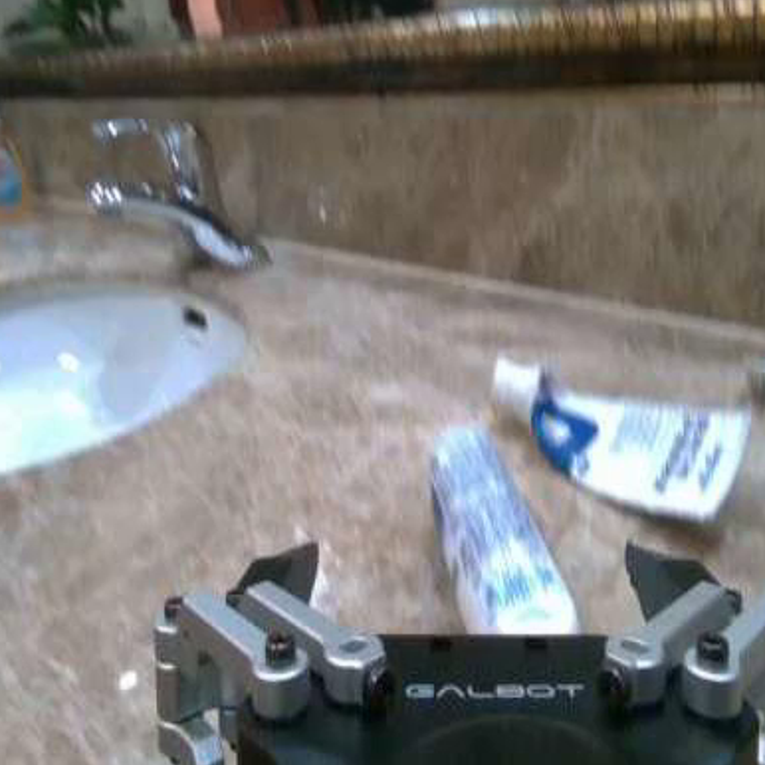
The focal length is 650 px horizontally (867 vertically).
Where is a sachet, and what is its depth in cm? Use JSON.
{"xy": [641, 448], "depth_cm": 33.5}
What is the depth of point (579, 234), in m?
0.532
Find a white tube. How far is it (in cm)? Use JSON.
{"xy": [494, 551], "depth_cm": 24.4}
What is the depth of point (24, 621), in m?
0.285
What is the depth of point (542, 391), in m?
0.373
